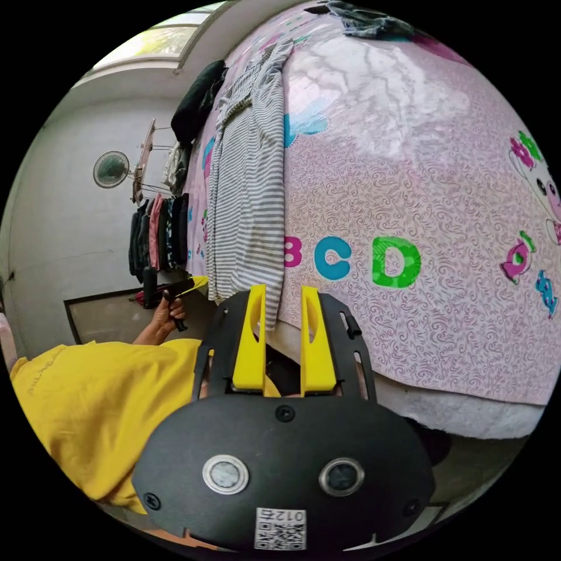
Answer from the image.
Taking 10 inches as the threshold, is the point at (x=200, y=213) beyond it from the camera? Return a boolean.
True

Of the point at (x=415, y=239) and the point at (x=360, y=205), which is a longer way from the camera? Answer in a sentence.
The point at (x=360, y=205) is deeper.

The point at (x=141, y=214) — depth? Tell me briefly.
Approximately 22.5 inches.

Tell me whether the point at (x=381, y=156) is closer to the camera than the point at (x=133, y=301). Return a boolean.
True

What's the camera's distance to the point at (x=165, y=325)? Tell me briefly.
15.8 inches.

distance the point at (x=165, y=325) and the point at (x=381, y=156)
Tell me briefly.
Somewhere around 22.4 inches.

